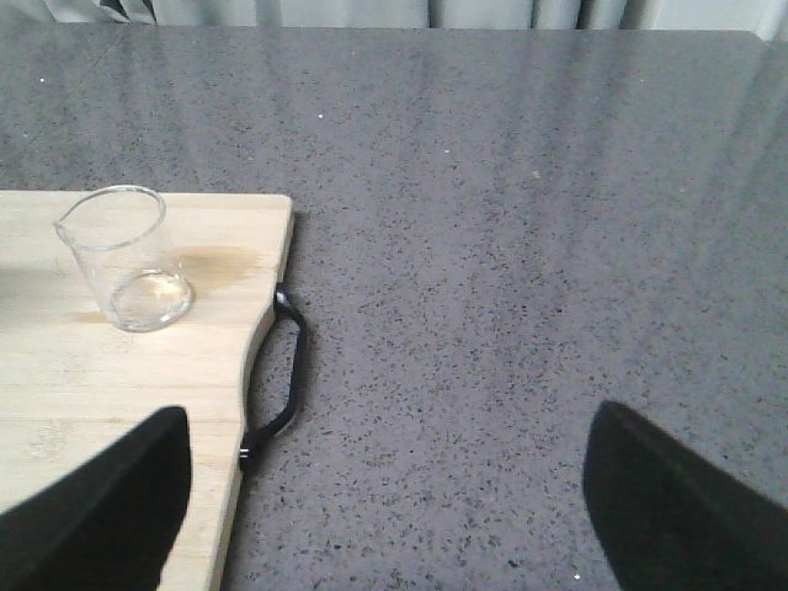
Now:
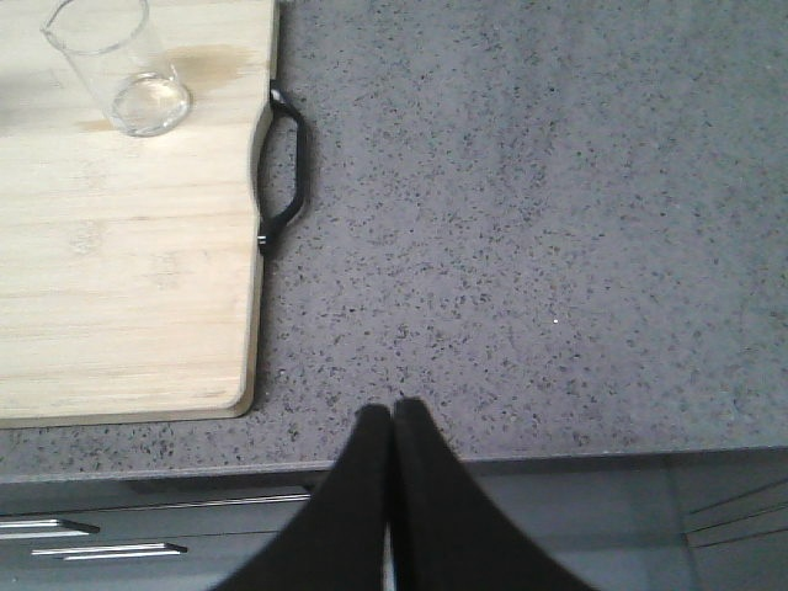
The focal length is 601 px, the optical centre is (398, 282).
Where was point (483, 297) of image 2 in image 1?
[491, 540]
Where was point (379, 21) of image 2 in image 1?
[389, 235]
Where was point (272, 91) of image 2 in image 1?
[278, 294]
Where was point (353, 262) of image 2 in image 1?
[344, 486]
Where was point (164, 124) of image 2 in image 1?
[160, 320]
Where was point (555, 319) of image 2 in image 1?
[577, 575]
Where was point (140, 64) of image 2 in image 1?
[148, 260]
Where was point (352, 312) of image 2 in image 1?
[338, 549]
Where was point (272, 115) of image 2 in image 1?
[274, 317]
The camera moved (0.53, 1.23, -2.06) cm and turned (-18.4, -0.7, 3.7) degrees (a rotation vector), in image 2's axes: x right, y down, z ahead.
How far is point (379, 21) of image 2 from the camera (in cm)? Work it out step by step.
In image 1: (389, 235)
Lens distortion: small
Without the rotation = (389, 235) rotated by (18.4, 0.7, -3.7) degrees = (386, 29)
Parallax in y = 29 − 21 = 8 px, too small to triangulate
Estimated depth ≈ 39.7 cm
